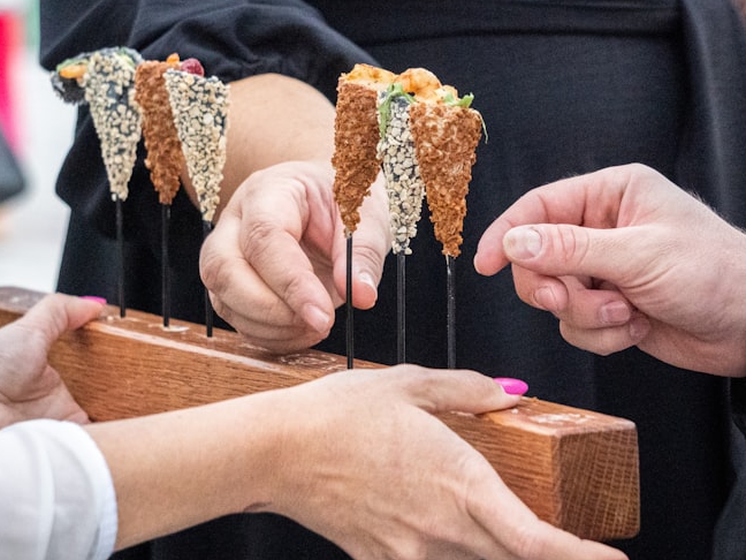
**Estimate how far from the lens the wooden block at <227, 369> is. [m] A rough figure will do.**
1.10 metres.

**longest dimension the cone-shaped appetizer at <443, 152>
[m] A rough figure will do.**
0.10 metres.

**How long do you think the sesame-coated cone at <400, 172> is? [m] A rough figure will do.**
0.08 metres.

